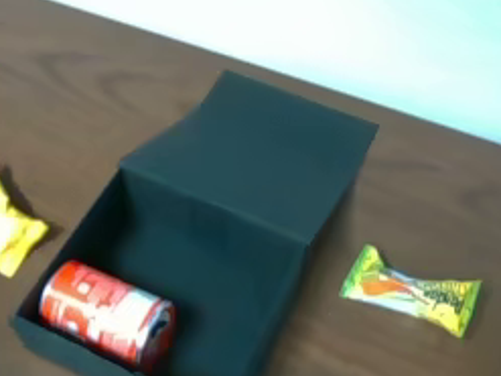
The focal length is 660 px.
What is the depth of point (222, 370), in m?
0.611
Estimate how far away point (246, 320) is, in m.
0.638
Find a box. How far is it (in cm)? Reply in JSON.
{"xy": [213, 208], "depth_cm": 61.1}
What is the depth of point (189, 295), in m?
0.649
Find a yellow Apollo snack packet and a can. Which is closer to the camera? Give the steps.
Yellow Apollo snack packet: pixel (5, 230), depth ≈ 64.6 cm
Can: pixel (96, 307), depth ≈ 56.4 cm
Depths: 56.4 < 64.6
Closer: can
